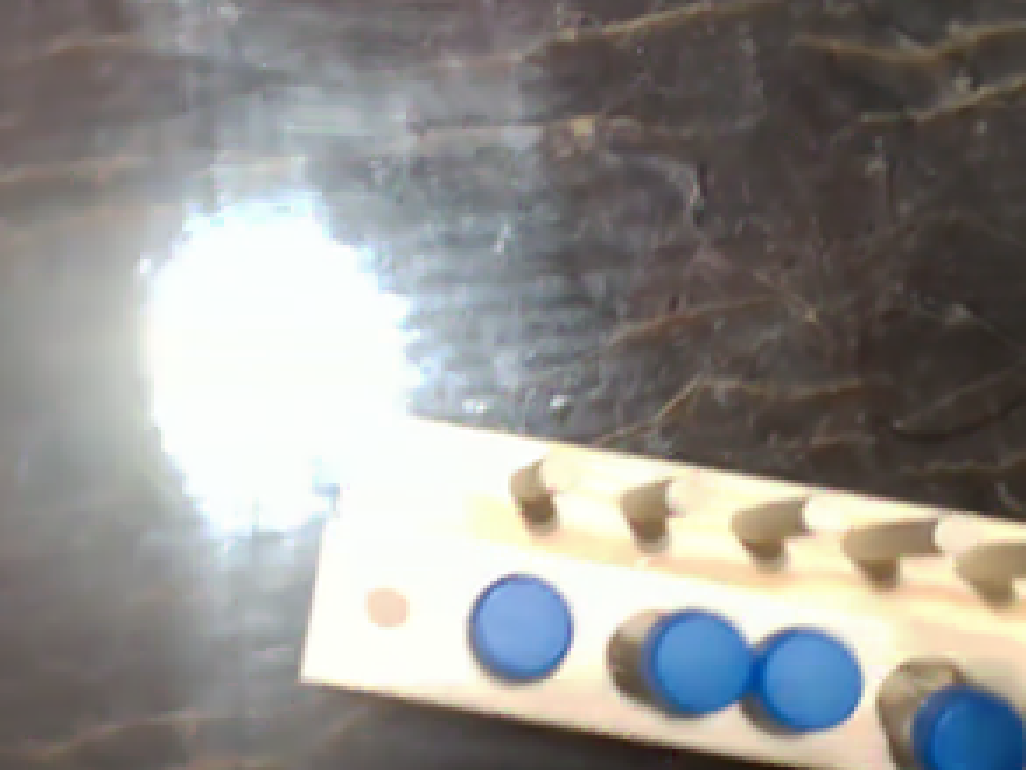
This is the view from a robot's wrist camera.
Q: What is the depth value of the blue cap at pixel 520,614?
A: approximately 307 millimetres
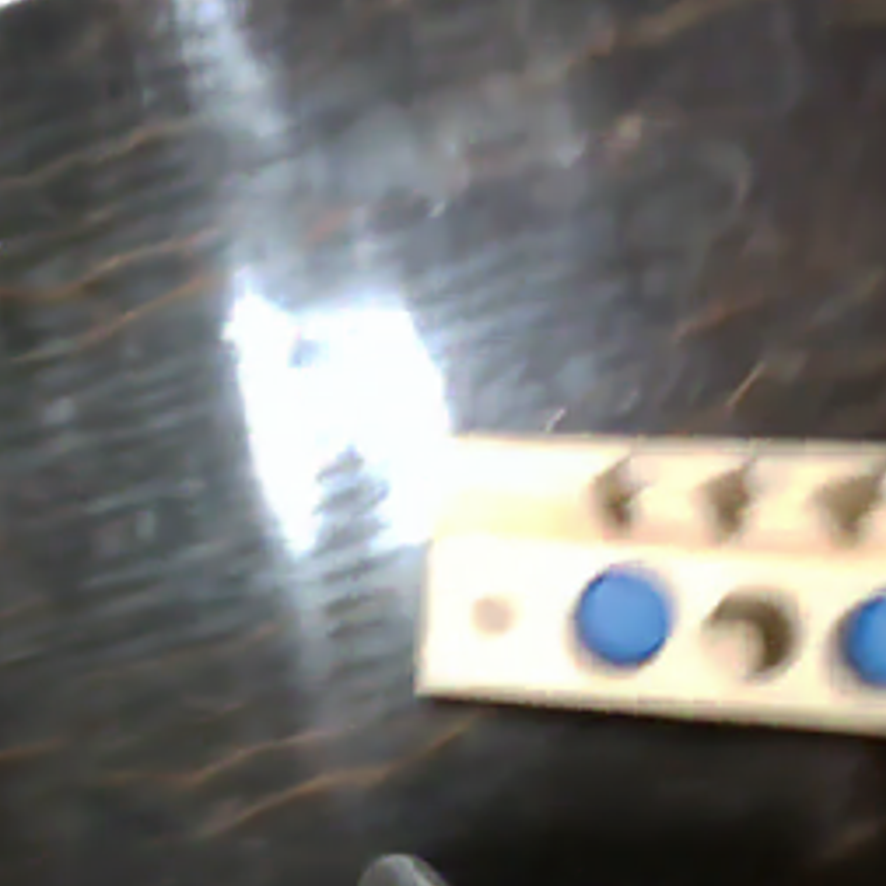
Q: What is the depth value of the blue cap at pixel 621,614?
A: approximately 338 millimetres
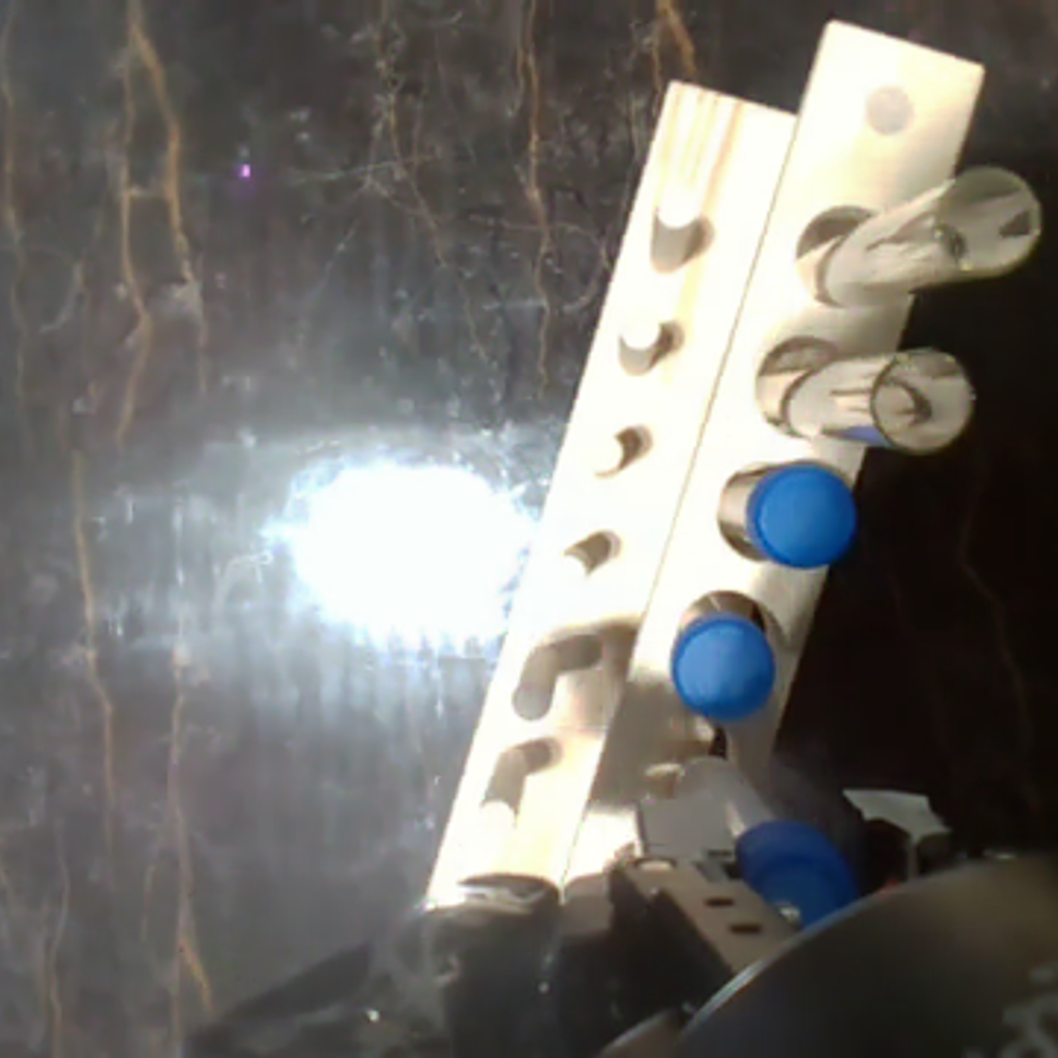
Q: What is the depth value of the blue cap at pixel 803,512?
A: approximately 261 millimetres
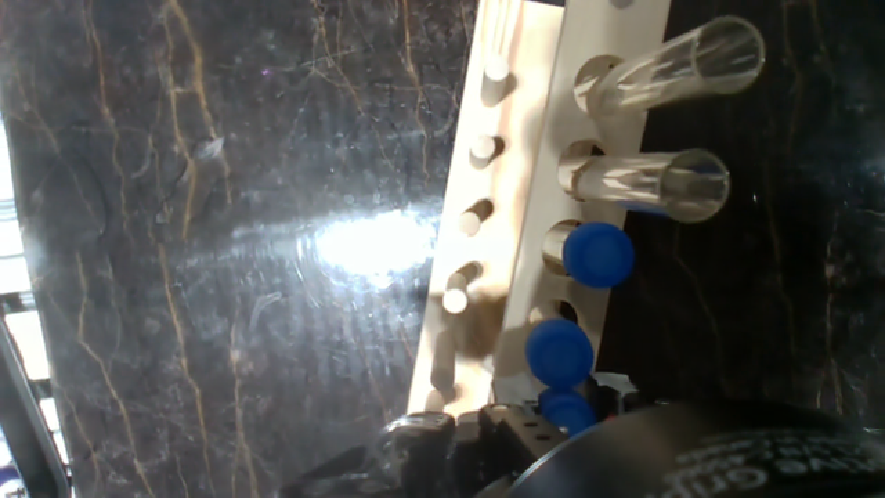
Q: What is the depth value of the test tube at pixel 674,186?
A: approximately 145 millimetres
